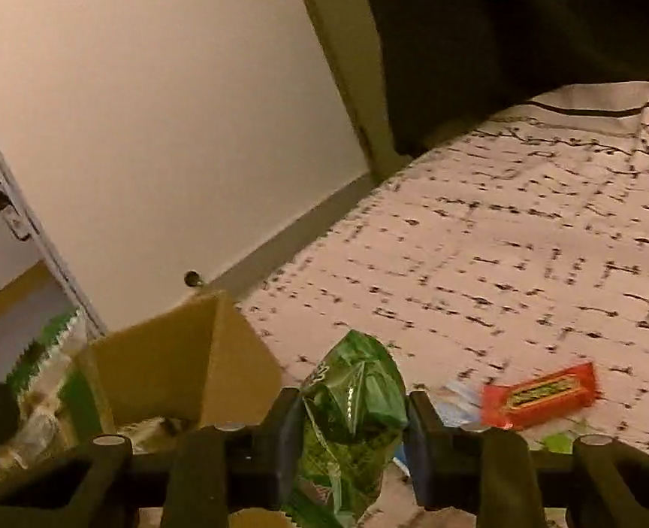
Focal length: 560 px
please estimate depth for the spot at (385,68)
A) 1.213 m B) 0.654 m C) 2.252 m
B
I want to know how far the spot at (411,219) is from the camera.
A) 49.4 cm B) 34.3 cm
A
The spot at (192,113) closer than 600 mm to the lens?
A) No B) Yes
A
